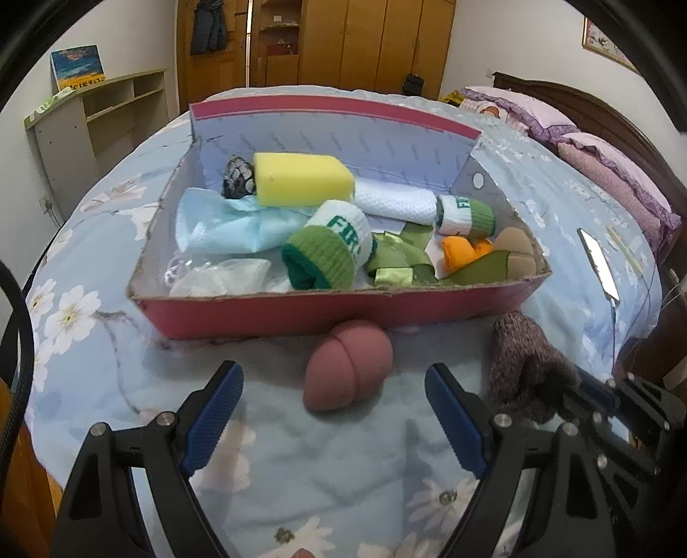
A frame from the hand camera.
[request] If a depth image from this camera shows near things brighter, would the white cloth roll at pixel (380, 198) appear darker than the pink sponge ball?
[reply] yes
[request] Is the claim 'the white cloth roll is nearer the camera than the pink sponge ball' false?
[reply] yes
